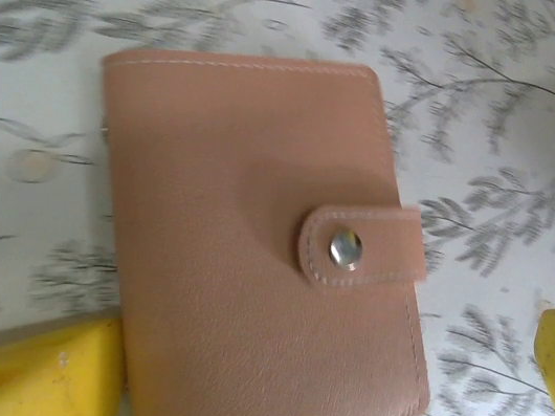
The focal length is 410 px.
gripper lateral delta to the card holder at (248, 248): 2 centimetres left.
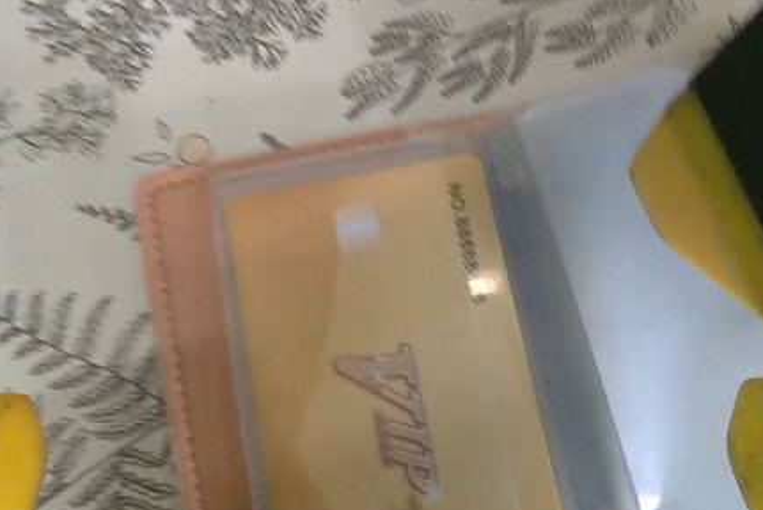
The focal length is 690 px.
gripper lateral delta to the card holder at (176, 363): 4 centimetres left.
